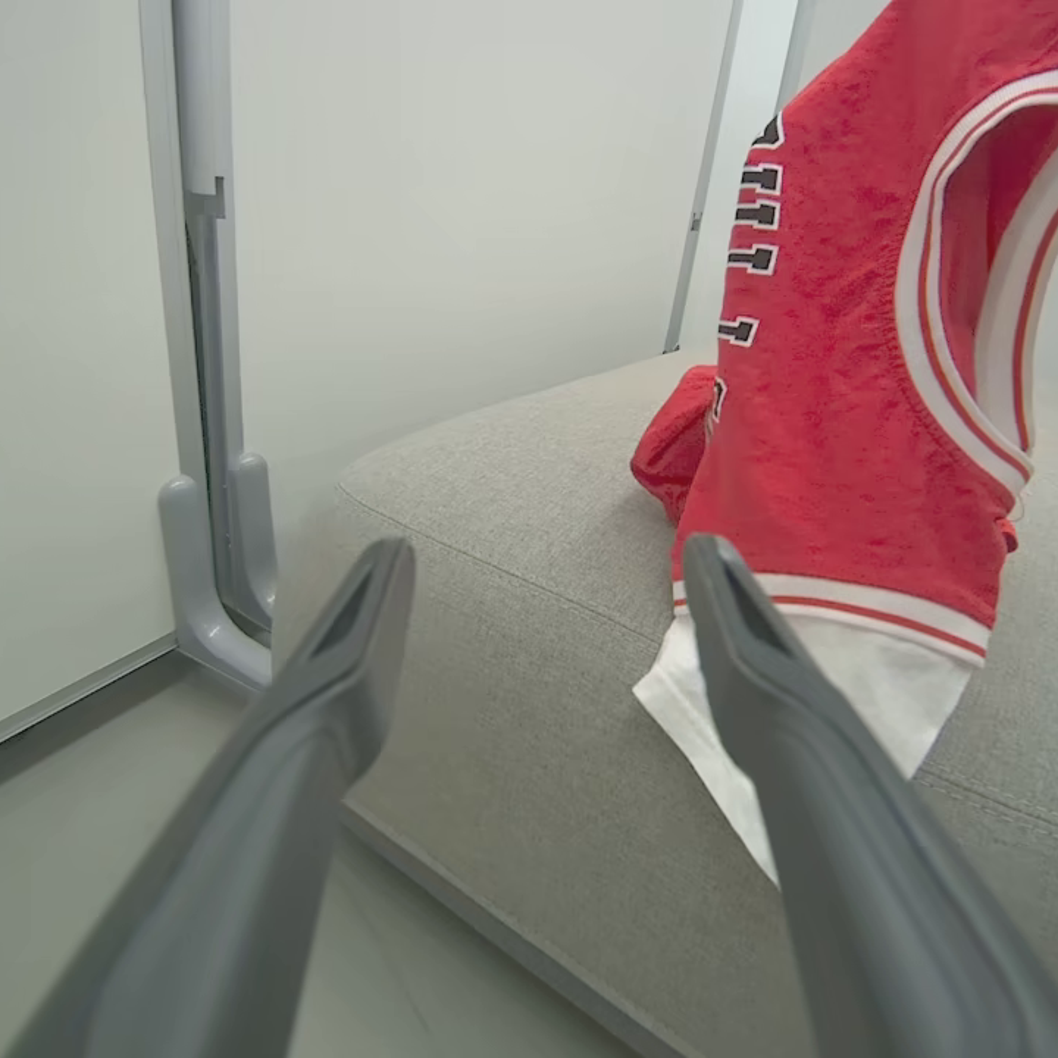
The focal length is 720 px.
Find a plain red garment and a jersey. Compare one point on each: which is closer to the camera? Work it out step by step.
Plain red garment: at (670, 447), depth ≈ 39.5 cm
Jersey: at (848, 369), depth ≈ 29.8 cm
Comparison: 29.8 < 39.5
Answer: jersey
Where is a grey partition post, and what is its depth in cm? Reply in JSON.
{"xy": [225, 556], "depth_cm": 74.1}
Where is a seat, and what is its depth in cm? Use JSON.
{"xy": [510, 485], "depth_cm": 46.2}
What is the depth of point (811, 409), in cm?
30.6
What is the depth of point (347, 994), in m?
0.502
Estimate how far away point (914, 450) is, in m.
0.286
